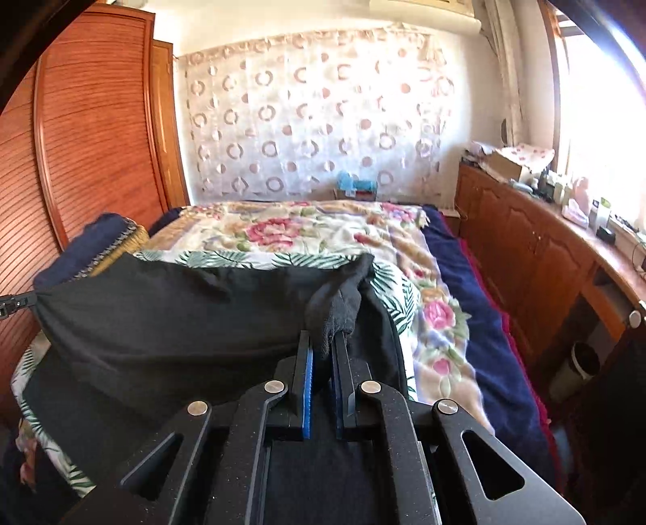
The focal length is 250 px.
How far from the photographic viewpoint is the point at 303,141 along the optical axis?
1.720 m

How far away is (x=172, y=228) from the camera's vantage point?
109.3 centimetres

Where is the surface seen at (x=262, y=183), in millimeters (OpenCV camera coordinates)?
(-490, -768, 1938)

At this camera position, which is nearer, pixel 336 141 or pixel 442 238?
pixel 442 238

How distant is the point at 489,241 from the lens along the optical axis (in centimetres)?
130.3

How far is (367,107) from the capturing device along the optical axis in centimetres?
150.7

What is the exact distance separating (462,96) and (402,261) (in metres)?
1.523

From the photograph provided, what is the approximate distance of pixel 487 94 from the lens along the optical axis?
1.229 m

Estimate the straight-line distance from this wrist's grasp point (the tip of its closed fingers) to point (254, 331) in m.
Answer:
0.159

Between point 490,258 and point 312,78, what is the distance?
5.594 feet

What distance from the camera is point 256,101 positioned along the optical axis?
5.053ft

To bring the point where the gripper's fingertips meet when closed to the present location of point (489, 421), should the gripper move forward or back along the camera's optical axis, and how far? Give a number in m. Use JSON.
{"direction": "forward", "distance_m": 0.245}

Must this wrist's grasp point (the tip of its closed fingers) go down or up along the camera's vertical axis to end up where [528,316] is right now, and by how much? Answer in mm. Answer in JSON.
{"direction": "down", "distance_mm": 145}

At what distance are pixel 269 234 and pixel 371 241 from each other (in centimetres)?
43.5

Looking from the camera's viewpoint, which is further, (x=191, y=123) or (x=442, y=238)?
(x=191, y=123)

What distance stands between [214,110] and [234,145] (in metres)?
0.366

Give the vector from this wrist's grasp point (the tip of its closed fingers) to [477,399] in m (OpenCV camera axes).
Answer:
(0.326, 0.221, 0.292)

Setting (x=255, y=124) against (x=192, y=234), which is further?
(x=255, y=124)

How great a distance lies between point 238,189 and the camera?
1.989 m

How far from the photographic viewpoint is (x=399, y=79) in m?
1.331

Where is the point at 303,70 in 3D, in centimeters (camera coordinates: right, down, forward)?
(-13.8, -149.0, 138.6)

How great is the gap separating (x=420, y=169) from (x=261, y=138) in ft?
4.051

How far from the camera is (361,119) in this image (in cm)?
157.1

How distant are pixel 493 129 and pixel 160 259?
2.185m

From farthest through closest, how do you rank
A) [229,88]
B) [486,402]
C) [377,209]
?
[229,88]
[377,209]
[486,402]

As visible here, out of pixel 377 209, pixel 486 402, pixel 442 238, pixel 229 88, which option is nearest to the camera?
pixel 486 402

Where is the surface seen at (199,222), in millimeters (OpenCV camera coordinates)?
(-627, -280, 1172)
